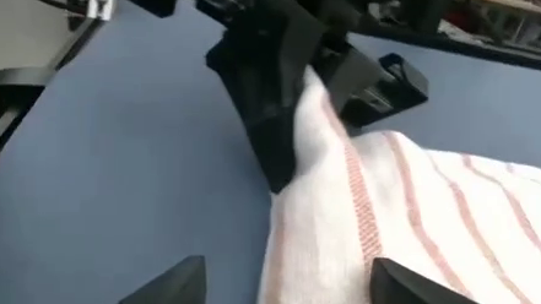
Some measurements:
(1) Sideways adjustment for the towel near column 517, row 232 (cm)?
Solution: Right 12.7 centimetres.
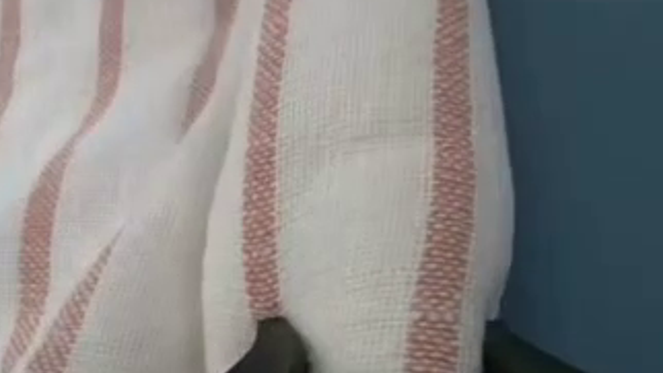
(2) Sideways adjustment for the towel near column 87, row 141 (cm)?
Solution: Left 6.7 centimetres.
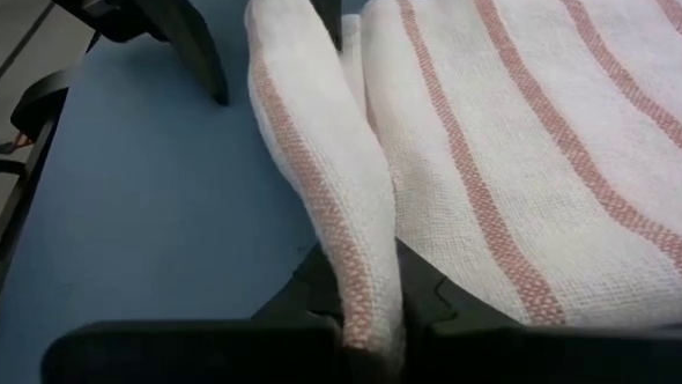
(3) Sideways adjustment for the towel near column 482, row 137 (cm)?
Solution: Right 4.6 centimetres.
